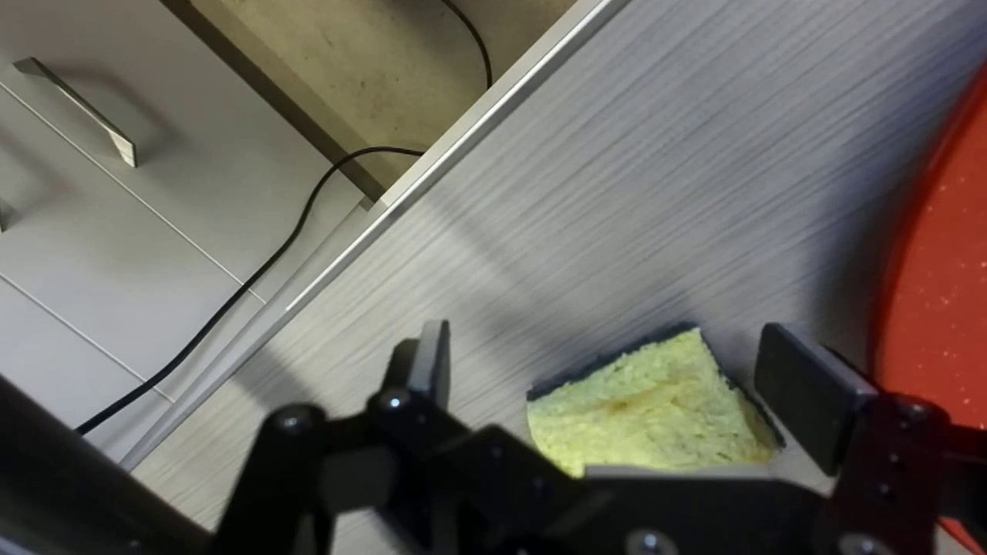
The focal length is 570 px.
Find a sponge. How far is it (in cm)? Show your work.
Pixel: (656, 408)
Endpoints: (527, 417), (743, 393)
Apparent size = √((743 - 527)² + (417 - 393)²) = 217 px
Actual size ≈ 6.7 cm
Distance from the camera = focal length × actual size / apparent size = 570 × 6.7 / 217 = 17.6 cm
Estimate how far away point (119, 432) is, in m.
0.573
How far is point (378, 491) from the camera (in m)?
0.114
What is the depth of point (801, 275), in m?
0.158
